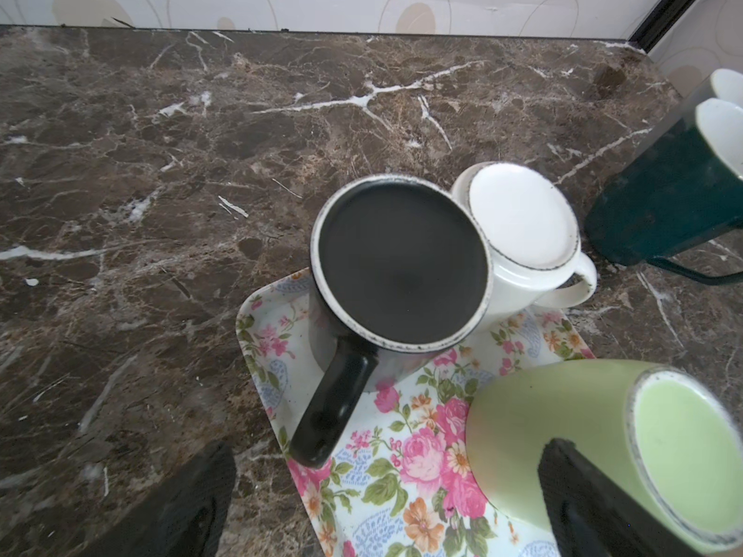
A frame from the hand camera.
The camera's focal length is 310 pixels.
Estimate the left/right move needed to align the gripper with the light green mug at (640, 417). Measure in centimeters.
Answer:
Right 9.6 cm.
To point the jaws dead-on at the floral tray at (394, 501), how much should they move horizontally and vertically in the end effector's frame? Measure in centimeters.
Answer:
Right 0.5 cm and down 9.9 cm.
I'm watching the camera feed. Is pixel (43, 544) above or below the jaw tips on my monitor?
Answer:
Below.
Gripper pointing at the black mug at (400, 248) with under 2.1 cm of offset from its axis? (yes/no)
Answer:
No.
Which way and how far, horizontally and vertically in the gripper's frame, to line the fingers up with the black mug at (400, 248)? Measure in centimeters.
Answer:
Right 0.6 cm and up 3.9 cm.
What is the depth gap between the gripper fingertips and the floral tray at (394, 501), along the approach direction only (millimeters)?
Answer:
Roughly 45 mm.
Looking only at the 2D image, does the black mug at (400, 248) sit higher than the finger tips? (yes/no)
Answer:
Yes.
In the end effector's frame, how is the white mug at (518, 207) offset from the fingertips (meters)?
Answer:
Right 0.075 m, up 0.042 m and forward 0.113 m.
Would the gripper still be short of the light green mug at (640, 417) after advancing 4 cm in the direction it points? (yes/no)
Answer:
No.
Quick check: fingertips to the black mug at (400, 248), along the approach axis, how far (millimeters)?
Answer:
Roughly 62 mm.
